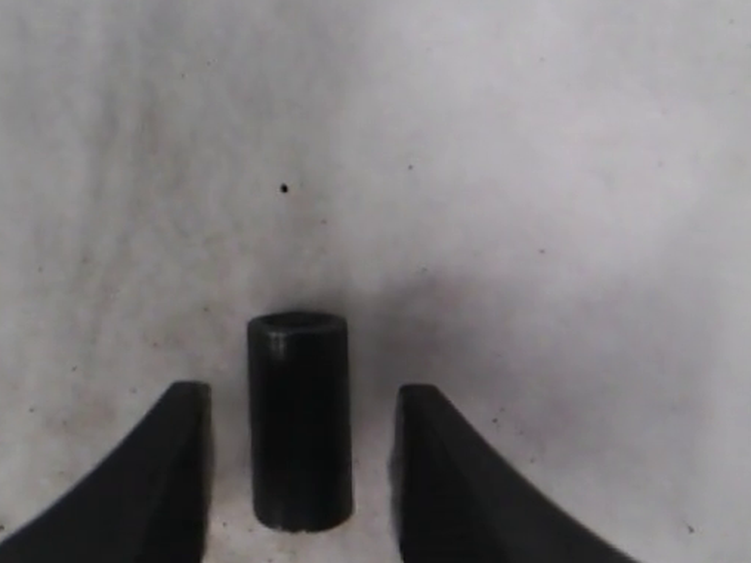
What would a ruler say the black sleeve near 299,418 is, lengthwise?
0.04 m.
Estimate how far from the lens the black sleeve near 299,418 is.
0.12 m.
